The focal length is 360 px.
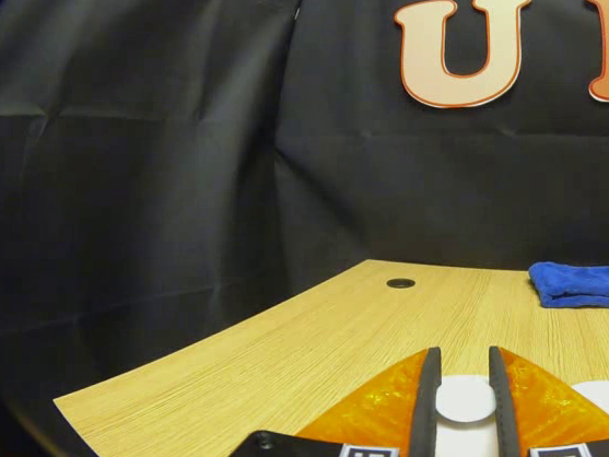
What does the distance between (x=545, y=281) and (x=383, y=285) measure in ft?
0.964

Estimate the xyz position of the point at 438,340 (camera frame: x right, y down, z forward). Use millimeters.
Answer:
(153, 160, 389)

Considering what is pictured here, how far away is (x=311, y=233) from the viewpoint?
90.4 cm

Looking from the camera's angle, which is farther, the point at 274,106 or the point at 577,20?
the point at 274,106

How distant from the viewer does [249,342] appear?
17.37 inches

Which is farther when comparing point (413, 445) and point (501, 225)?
point (501, 225)

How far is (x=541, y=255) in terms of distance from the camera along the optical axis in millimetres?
569

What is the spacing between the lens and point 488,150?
599mm

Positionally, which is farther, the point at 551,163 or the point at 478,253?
the point at 478,253

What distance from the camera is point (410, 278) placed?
0.664 metres

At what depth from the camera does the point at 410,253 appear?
2.466 ft

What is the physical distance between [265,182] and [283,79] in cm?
31.4

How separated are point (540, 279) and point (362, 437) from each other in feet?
1.812

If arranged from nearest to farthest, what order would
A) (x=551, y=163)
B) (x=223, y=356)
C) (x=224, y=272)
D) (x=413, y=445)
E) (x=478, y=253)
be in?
(x=413, y=445) → (x=223, y=356) → (x=551, y=163) → (x=478, y=253) → (x=224, y=272)

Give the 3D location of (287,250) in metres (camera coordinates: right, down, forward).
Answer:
(-0.050, 0.068, 0.957)

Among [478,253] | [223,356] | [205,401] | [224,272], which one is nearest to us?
[205,401]

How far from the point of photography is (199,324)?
0.758 m

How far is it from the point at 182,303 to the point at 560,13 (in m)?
1.060

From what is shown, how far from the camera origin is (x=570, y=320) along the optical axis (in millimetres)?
354

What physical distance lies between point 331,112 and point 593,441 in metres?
0.854

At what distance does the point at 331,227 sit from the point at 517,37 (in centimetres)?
65.8

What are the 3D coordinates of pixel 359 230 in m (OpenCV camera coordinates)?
(0.129, 0.004, 0.824)

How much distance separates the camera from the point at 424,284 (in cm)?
60.8
